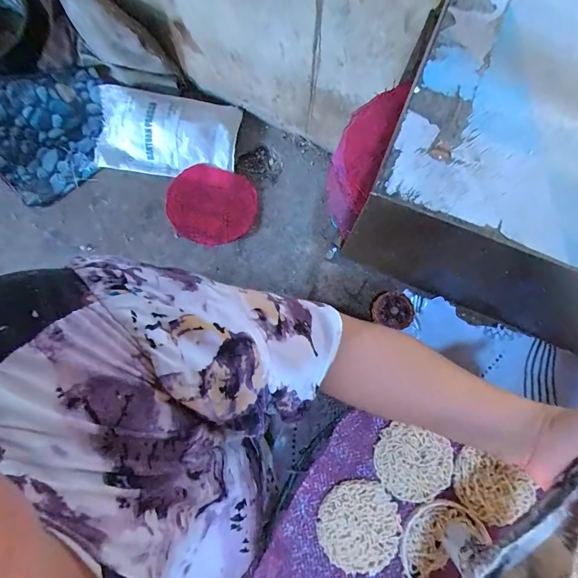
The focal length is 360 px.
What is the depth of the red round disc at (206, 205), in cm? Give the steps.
Edge pixels: (165, 205), (258, 205)
True size ≈ 38.7 cm
Size in pixels = 258 - 165 = 93 px
Depth = focal length × true size / size in pixels = 360 × 38.7 / 93 = 149.8 cm
